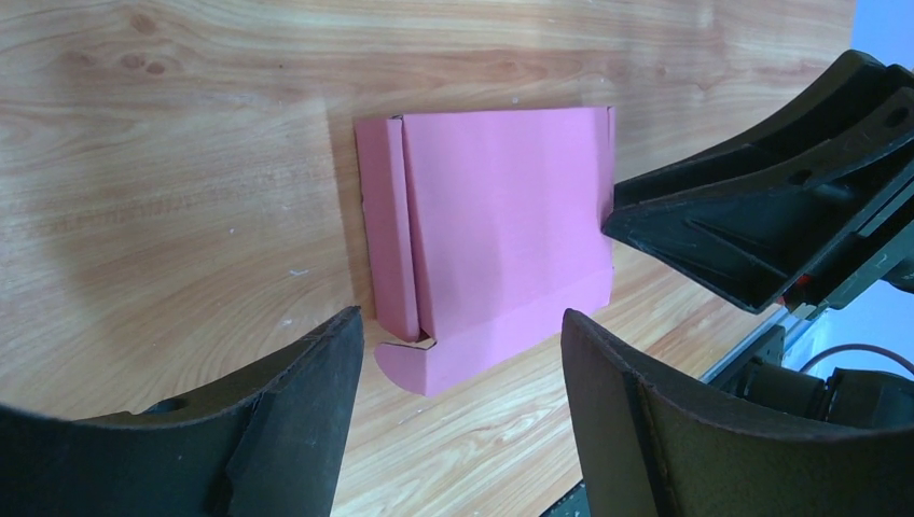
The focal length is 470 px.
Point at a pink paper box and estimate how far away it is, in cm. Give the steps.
Location: (486, 182)
Edge pixels: (484, 112), (494, 364)
Span in pixels = √((494 - 484)² + (364 - 112)²) = 252 px
True span ≈ 10.0 cm
Depth = focal length × true span / span in pixels = 470 × 10.0 / 252 = 18.7 cm
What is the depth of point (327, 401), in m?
0.109
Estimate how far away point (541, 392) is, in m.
0.272
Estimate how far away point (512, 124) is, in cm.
18.3
